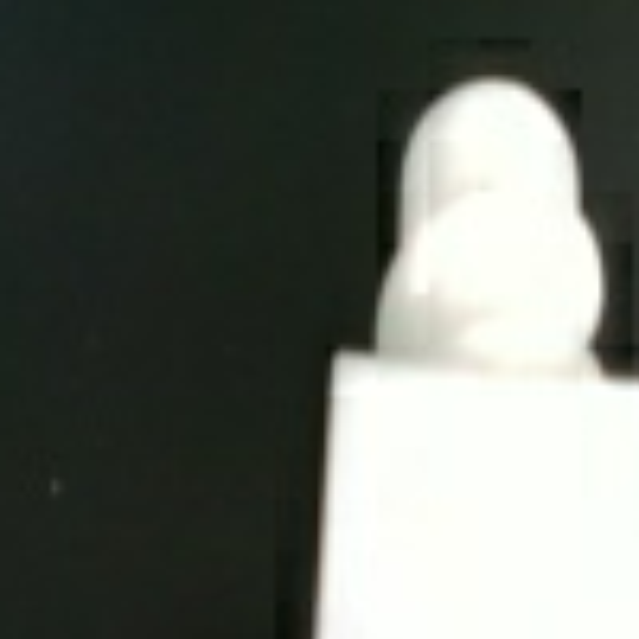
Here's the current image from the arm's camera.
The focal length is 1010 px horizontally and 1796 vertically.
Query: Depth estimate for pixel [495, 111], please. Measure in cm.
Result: Along the camera's viewing axis, pixel [495, 111] is 10.5cm out.
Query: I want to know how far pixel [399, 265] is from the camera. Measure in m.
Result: Pixel [399, 265] sits 0.102m from the camera.
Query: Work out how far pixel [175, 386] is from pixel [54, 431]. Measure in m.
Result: Going straight from pixel [175, 386] to pixel [54, 431] covers 0.015m.
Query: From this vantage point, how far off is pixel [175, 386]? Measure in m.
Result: Pixel [175, 386] sits 0.126m from the camera.
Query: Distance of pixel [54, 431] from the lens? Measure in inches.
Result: Relative to the camera, pixel [54, 431] sits at a depth of 4.9in.
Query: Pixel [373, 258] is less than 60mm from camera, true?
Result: No.
